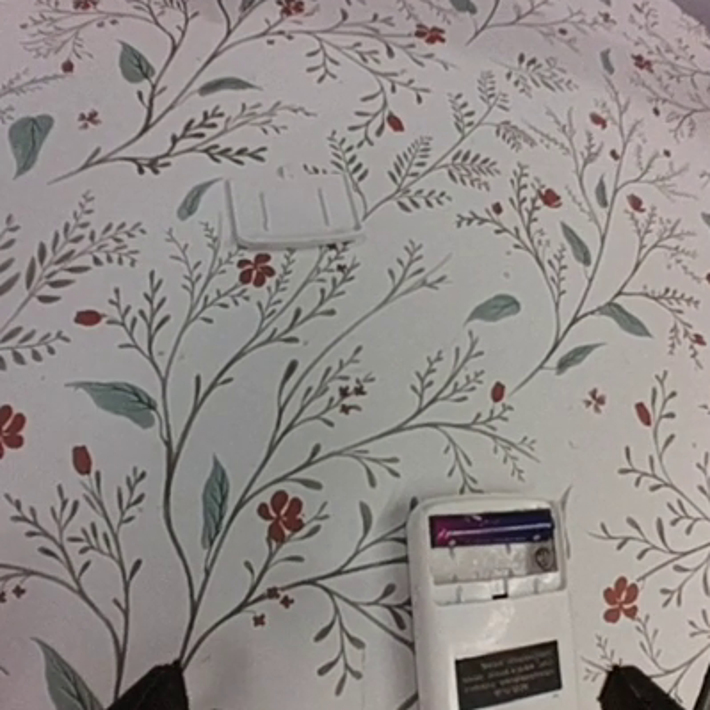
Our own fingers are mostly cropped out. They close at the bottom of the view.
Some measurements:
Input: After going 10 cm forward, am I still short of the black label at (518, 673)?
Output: No.
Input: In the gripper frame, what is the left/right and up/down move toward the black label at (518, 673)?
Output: Right: 3.9 cm; down: 6.7 cm.
